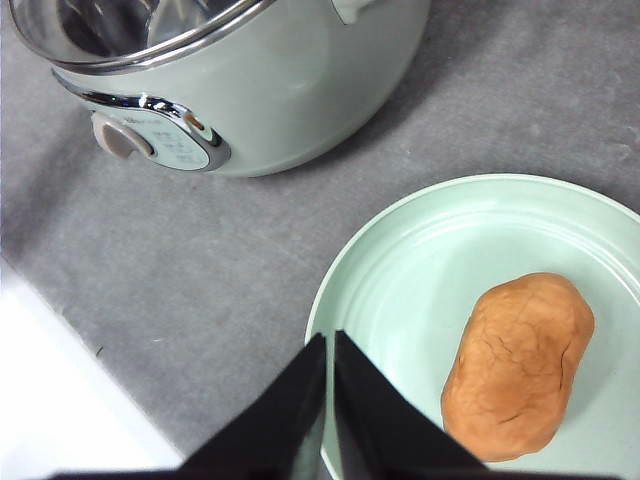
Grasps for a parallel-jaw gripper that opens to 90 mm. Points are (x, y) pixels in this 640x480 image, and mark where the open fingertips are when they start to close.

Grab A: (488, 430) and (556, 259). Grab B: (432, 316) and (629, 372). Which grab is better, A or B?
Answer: B

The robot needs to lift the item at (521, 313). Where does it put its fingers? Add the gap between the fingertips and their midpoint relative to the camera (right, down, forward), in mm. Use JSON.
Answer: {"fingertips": [[444, 328], [595, 396]], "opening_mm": 71, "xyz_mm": [89, 58, 217]}

